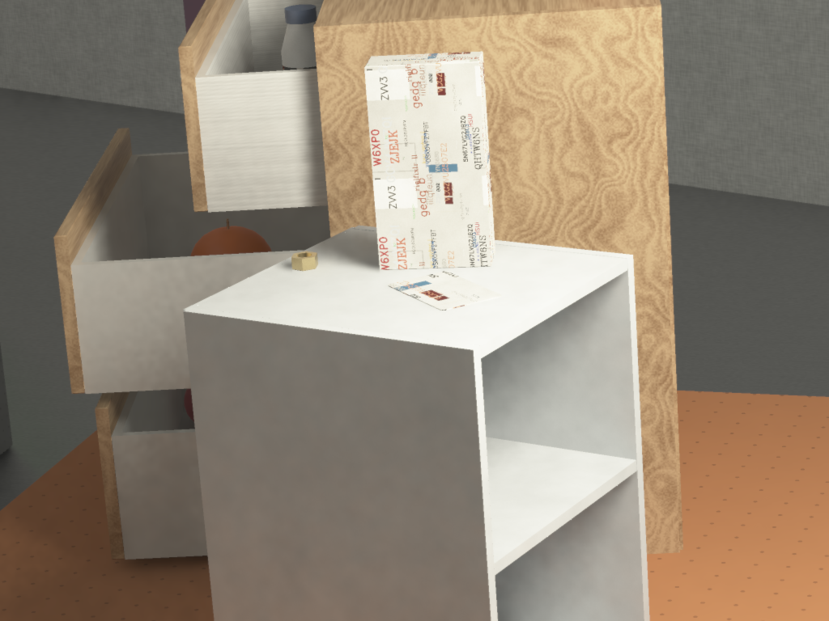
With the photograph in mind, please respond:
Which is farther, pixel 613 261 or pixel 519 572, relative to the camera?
pixel 519 572

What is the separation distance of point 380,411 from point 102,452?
1.733 ft

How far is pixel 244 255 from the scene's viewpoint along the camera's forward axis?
2.366 m

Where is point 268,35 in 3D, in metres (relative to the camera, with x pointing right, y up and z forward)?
(-0.148, 0.279, 2.697)

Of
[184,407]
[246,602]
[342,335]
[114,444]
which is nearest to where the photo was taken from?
[342,335]

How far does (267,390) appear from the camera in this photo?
6.640ft

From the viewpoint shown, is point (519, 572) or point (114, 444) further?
point (114, 444)

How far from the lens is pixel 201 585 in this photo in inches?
95.35

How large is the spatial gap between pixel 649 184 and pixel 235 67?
460mm

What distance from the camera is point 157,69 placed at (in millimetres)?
7262

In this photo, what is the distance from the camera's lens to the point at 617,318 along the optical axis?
212.0 cm

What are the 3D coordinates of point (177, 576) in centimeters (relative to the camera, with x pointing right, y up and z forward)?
(-21.8, -24.5, 244.3)

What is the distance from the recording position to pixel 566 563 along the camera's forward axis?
7.280ft

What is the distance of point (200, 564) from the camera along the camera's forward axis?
2.467 meters

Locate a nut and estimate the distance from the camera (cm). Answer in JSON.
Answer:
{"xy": [304, 260], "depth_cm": 212.5}

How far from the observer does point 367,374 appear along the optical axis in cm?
196.8

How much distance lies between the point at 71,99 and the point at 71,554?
5.108 meters

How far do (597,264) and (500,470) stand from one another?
0.627ft
